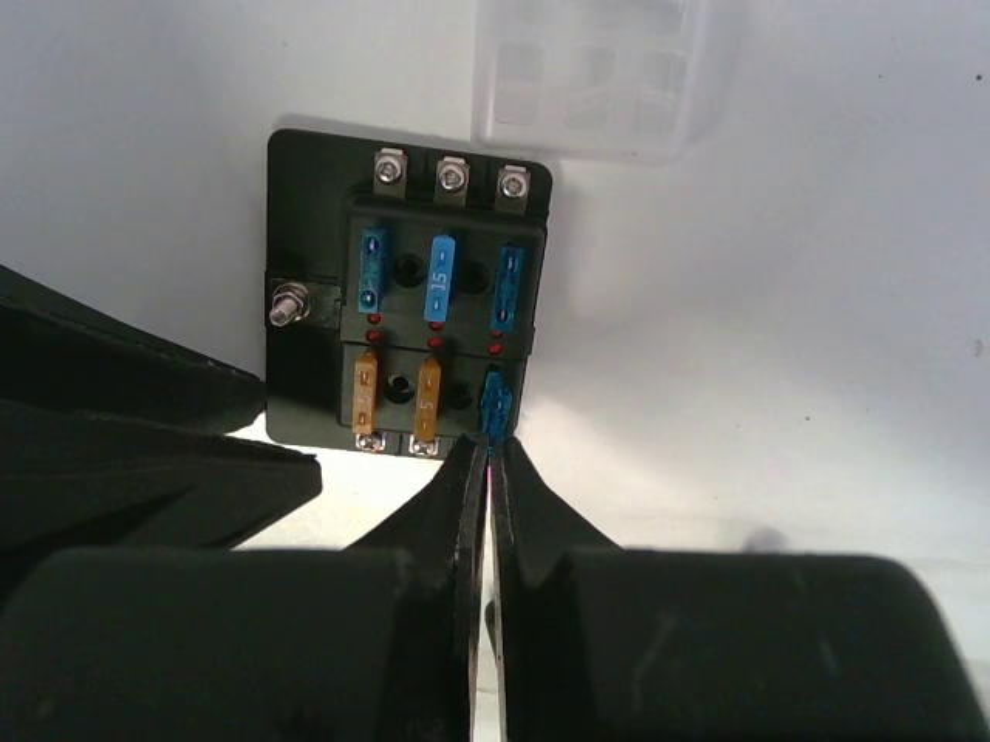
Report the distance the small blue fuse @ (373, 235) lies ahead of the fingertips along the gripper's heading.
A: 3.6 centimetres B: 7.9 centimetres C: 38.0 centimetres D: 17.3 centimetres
A
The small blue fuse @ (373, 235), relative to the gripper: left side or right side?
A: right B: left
B
